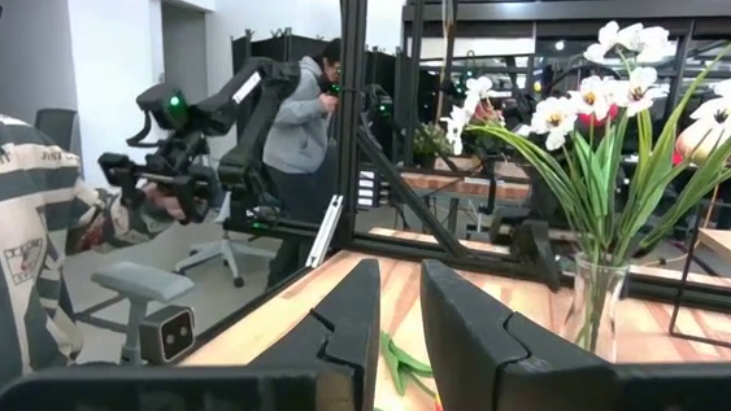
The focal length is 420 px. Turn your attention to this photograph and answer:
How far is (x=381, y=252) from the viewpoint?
79.4 centimetres

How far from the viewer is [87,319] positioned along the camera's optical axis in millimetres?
2156

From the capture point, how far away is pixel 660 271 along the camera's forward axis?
0.74 metres

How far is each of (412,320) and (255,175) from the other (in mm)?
500

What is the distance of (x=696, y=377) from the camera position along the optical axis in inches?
1.35

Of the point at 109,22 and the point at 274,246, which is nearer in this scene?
the point at 274,246

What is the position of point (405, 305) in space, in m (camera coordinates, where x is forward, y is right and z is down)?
(0.595, 0.057, 0.141)

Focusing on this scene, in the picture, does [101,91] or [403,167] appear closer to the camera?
[403,167]

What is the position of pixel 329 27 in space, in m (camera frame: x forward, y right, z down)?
(4.140, -0.355, -1.744)

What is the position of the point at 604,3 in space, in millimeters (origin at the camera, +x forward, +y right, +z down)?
(4146, 2379, -2015)

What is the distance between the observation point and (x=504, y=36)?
4.53 m

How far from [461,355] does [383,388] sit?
36.8 cm

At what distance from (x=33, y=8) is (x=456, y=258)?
13.570ft

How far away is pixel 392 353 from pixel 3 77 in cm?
439.9

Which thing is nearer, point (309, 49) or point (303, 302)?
point (303, 302)

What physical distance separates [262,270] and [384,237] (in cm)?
213.3

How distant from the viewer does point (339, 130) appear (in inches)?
30.64

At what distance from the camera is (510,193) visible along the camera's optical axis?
1.67 metres

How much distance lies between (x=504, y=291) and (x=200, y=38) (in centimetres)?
480.9

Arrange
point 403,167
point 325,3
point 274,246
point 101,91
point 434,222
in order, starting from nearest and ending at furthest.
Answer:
1. point 434,222
2. point 403,167
3. point 274,246
4. point 101,91
5. point 325,3

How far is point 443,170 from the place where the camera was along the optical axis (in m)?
1.90

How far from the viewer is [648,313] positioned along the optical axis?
60.4 cm

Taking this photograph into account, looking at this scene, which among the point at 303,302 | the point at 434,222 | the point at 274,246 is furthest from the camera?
the point at 274,246
